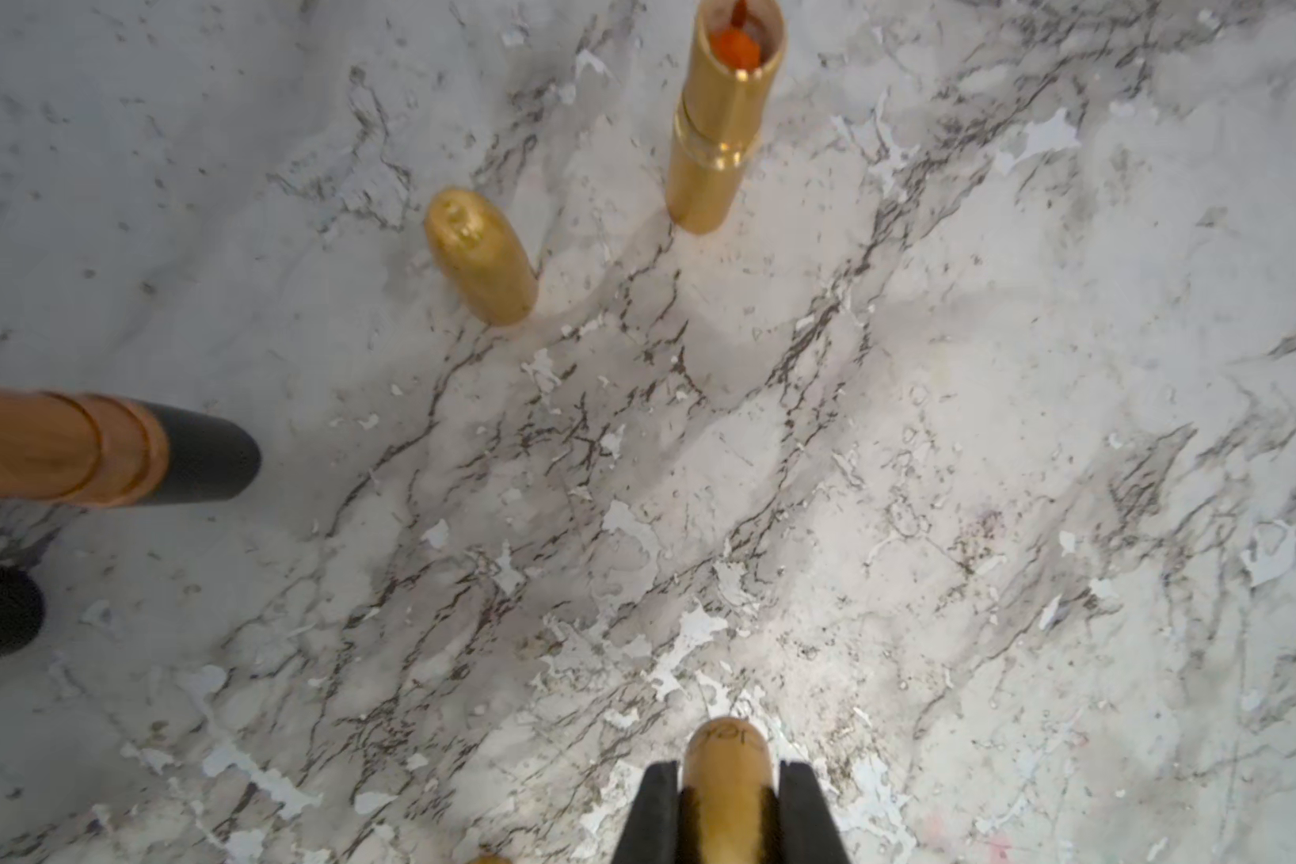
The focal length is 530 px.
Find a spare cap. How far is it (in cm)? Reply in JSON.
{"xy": [482, 256], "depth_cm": 11.0}
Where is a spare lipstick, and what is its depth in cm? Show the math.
Position in the image: (722, 123)
Edge pixels: (678, 104), (760, 122)
Size in pixels = √((760 − 678)² + (122 − 104)²) = 84 px
Actual size ≈ 1.7 cm
Distance from the camera = focal length × actual size ÷ size in pixels = 530 × 1.7 ÷ 84 = 10.7 cm
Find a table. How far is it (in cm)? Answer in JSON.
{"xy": [1019, 493], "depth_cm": 16.8}
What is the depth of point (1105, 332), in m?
0.174
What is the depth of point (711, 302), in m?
0.150
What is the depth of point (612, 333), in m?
0.145
